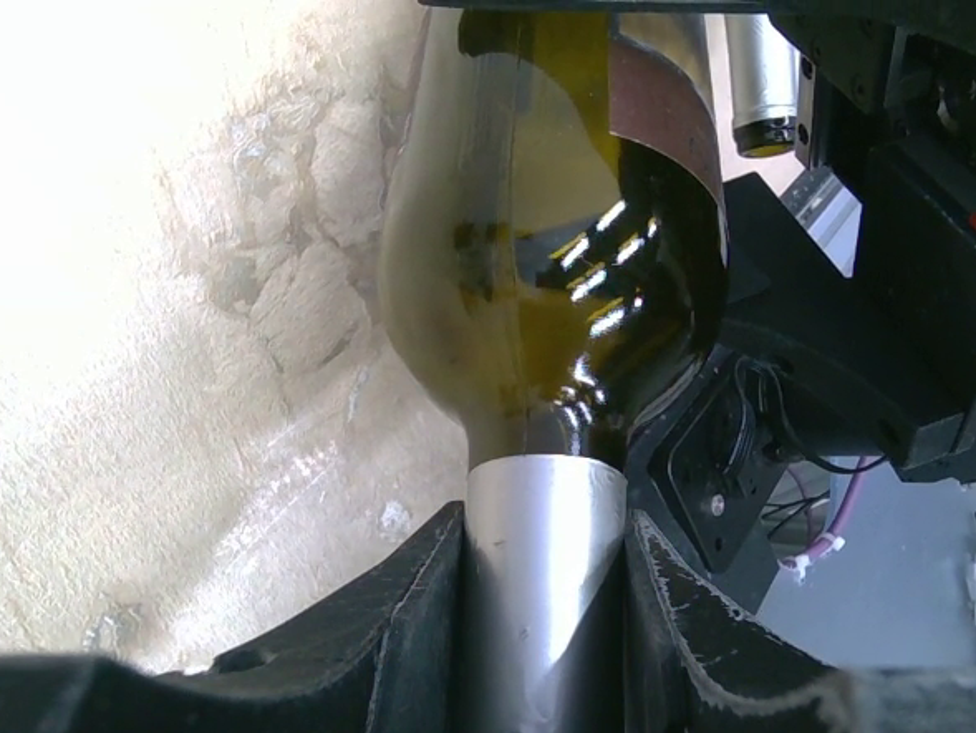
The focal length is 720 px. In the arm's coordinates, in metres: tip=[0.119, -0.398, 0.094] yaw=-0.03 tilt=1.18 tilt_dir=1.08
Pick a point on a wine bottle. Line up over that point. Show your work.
Wine bottle: pixel (552, 249)
Spot straight below the gripper: (340, 511)
Gap right in the image: about -0.022 m (as if seen from straight overhead; perspective puts the point's pixel right of the landing spot)
Gap up in the image: about 0.046 m
Image right, in the arm's axes = (cos(yaw), sin(yaw)) = (cos(-0.03), sin(-0.03)) = (1.000, -0.030)
Image up, in the arm's axes = (-sin(yaw), cos(yaw)) = (0.030, 1.000)
Move = gap right * image right + gap up * image up = -0.022 * (1.000, -0.030) + 0.046 * (0.030, 1.000) = (-0.021, 0.047) m
Goal = tip + move = (0.119, -0.398) + (-0.021, 0.047) = (0.098, -0.351) m
Distance to move = sqrt((-0.021)^2 + 0.047^2) = 0.051 m
Lined up to begin with (within 0.02 m)? 0.051 >= 0.02, so no
